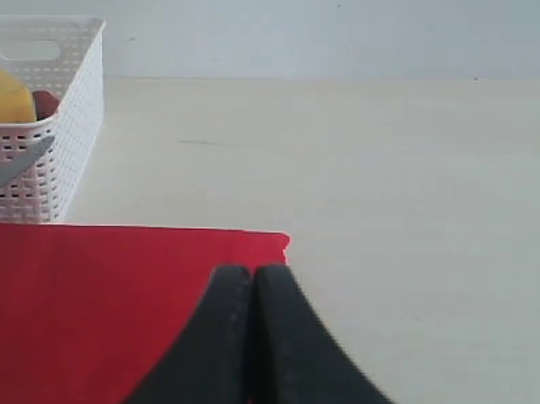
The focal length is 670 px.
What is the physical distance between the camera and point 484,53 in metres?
0.689

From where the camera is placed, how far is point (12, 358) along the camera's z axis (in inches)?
14.32

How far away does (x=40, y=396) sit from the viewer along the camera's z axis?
34.5cm

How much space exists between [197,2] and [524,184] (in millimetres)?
346

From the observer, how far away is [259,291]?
0.105 m

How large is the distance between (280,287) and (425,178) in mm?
452

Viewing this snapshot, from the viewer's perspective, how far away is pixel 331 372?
0.085m

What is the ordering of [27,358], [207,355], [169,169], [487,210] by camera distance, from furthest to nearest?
[169,169] → [487,210] → [27,358] → [207,355]

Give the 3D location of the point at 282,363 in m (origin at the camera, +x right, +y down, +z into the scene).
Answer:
(0.001, 0.020, 0.086)

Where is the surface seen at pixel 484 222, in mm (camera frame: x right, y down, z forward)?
(154, 14, 495)

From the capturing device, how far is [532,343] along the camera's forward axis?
400 mm

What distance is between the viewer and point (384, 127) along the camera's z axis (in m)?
0.612

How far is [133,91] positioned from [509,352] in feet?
1.406

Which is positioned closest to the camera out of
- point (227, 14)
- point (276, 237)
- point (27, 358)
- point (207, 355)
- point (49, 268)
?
point (207, 355)

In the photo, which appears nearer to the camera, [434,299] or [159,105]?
[434,299]

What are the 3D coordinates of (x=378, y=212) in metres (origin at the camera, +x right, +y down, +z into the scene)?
(0.080, 0.008, 0.499)

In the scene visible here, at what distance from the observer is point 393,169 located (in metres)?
0.552

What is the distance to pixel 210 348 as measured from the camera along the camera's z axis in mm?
89

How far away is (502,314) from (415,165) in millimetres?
170

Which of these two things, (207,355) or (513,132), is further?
(513,132)

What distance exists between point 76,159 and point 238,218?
5.23 inches

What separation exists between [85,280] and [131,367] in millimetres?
75

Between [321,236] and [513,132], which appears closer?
[321,236]
